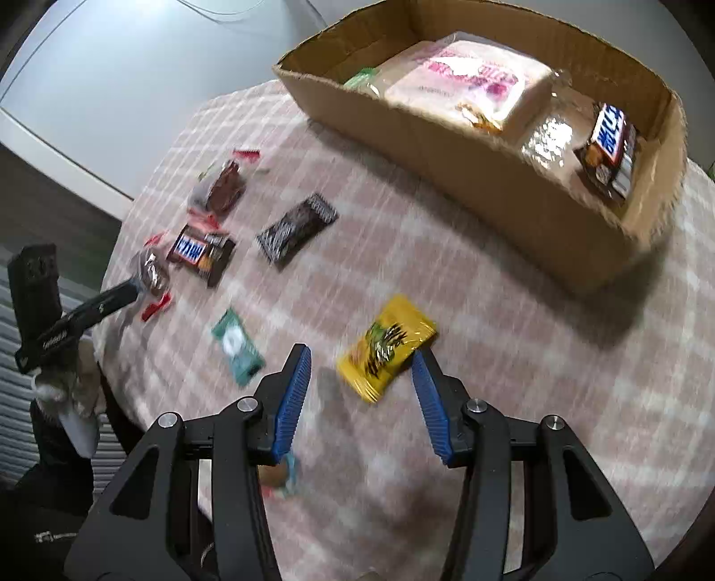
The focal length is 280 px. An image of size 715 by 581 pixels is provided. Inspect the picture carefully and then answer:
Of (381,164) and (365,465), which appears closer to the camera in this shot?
(365,465)

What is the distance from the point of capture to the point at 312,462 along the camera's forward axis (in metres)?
0.123

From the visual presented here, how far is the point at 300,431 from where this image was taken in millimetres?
131

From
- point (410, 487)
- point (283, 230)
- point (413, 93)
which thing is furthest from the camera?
point (283, 230)

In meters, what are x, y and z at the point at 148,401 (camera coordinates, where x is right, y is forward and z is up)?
(-0.195, 0.183, -0.110)

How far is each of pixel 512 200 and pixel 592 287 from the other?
52 millimetres

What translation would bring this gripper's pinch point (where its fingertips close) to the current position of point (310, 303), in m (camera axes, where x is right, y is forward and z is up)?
(-0.028, 0.026, 0.024)

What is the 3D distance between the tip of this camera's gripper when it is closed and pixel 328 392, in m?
0.026

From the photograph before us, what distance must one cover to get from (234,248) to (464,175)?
167mm

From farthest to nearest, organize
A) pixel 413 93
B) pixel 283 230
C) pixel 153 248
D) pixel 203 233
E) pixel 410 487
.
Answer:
pixel 153 248
pixel 203 233
pixel 283 230
pixel 413 93
pixel 410 487

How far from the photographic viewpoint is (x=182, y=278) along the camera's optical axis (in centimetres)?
20.8

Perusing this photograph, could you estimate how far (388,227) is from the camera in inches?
6.02

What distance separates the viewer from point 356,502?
108mm

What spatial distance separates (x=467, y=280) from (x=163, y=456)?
0.460 ft

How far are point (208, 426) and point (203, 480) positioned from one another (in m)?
0.140

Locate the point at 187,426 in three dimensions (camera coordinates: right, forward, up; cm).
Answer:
(-5.5, 6.7, -4.6)

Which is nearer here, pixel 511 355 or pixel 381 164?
pixel 511 355

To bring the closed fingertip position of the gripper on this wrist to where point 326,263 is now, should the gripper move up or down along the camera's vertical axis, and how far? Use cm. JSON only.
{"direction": "up", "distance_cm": 4.7}

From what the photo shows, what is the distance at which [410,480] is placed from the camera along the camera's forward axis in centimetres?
10.4

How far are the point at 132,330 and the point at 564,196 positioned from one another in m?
0.357

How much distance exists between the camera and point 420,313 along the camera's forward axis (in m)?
0.127

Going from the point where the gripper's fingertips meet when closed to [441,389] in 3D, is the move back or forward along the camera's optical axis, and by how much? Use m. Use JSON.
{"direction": "back", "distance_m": 0.043}

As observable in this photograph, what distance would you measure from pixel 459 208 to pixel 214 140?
0.993 feet

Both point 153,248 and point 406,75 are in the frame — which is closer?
point 406,75

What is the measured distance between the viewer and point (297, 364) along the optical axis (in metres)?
0.104

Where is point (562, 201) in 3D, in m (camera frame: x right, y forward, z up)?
(0.063, 0.066, 0.025)

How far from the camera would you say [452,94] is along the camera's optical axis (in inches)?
4.51
